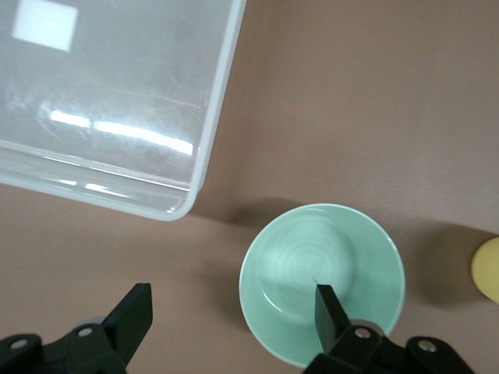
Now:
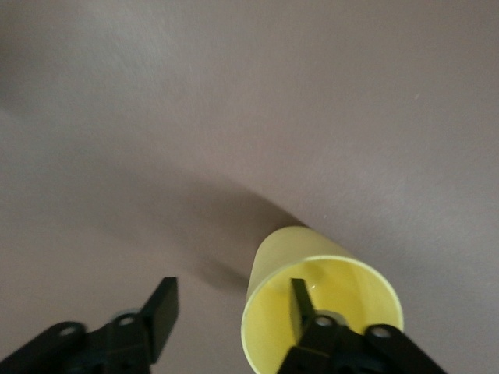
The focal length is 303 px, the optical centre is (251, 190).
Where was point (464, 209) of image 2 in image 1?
out of view
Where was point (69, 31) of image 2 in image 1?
[287, 153]
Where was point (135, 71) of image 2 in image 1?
[340, 164]
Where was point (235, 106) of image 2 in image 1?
[419, 163]
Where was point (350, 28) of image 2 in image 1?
[481, 79]
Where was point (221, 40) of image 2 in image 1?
[394, 121]
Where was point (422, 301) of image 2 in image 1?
out of view
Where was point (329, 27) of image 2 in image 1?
[466, 84]
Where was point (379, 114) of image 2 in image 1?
out of view
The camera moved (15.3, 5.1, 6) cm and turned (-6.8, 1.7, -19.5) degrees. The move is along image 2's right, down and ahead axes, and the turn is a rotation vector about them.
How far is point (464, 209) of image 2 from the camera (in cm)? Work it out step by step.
In image 1: out of view, so can't triangulate
Depth ~ 22.1 cm
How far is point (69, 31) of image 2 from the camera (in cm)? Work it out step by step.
In image 1: (287, 153)
Lens distortion: small
Corrected for the turn = (287, 153) rotated by (6.8, -1.7, 19.5) degrees = (295, 130)
Shift in x = 295 - 69 = 226 px
Pixels from centre = 295 - 251 = 44 px
Depth = (focal length * move right - pixels from centre * move ahead) / shift = (303 * 15.3 - 44 * 6) / 226 = (4635.9 - 264) / 226 = 4371.9 / 226 = 19.3 cm
